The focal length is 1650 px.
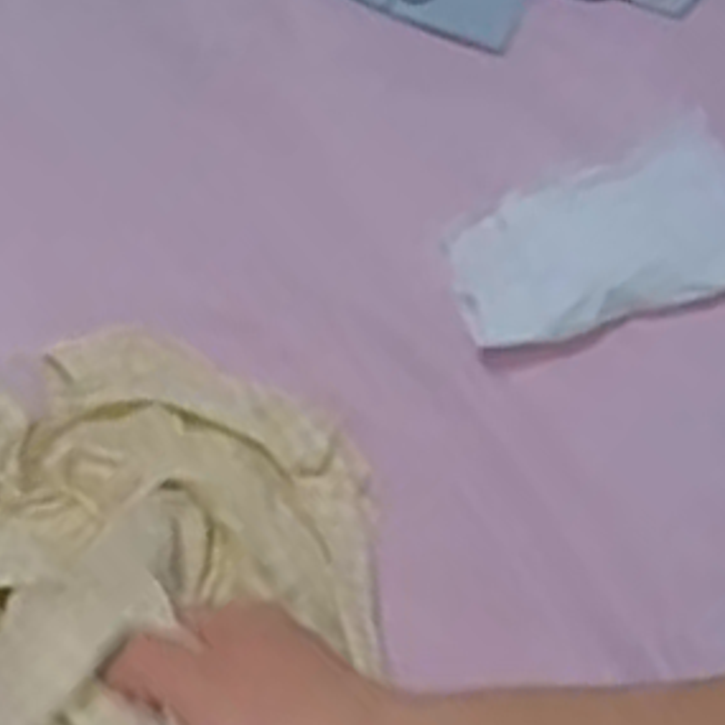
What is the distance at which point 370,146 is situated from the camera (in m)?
0.795

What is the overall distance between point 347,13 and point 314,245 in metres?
0.124

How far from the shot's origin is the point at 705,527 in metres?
0.773

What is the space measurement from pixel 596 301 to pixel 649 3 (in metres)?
0.168

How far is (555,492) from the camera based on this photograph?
759 mm

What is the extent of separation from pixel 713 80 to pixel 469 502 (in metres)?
0.253

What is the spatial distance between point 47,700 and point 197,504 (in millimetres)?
137

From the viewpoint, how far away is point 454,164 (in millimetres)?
793

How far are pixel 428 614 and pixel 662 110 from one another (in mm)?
272

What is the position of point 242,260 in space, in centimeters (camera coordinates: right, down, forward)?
(-5.7, -4.9, 79.2)

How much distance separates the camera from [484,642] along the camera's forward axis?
74.5 centimetres

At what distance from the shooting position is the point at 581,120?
0.806 m

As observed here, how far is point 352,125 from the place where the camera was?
79.8 cm

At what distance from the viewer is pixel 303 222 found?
0.793m

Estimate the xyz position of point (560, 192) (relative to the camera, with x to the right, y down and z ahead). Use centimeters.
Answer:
(9.6, -8.2, 79.2)

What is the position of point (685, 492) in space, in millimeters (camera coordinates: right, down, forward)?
(149, 60, 772)

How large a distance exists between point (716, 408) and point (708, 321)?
0.041 m

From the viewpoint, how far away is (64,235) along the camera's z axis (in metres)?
0.803
